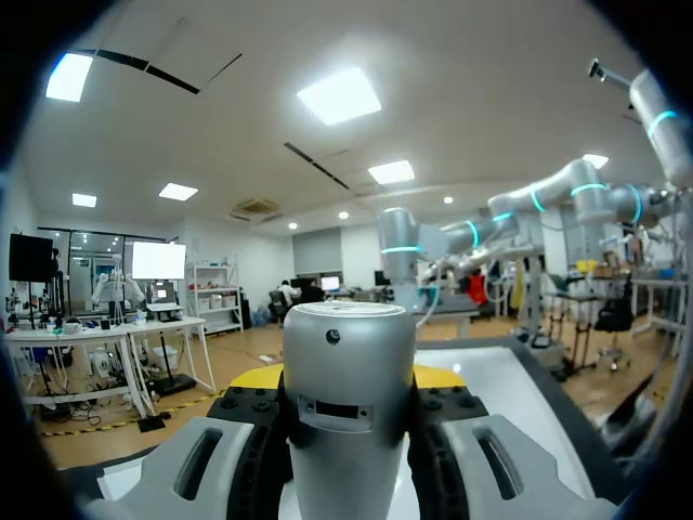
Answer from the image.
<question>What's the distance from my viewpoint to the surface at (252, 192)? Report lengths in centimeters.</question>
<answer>The camera is 350.0 cm from the surface at (252, 192).</answer>
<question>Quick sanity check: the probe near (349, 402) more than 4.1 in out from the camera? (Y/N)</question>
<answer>N</answer>
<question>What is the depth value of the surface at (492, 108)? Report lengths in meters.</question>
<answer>Looks like 1.640 m.</answer>
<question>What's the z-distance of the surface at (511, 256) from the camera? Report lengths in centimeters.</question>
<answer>That's 169.7 cm.</answer>
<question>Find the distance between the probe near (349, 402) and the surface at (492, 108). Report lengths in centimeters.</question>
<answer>About 276.1 cm apart.</answer>
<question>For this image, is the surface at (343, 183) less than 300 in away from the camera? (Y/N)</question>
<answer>Y</answer>
